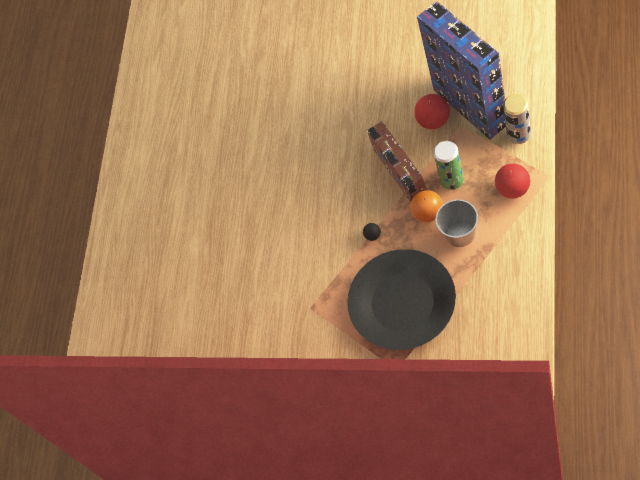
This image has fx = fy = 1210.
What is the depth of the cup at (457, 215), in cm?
260.0
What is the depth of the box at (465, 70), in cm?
265.1
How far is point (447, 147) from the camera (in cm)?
259.1
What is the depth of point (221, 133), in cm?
289.0
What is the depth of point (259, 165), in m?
2.83
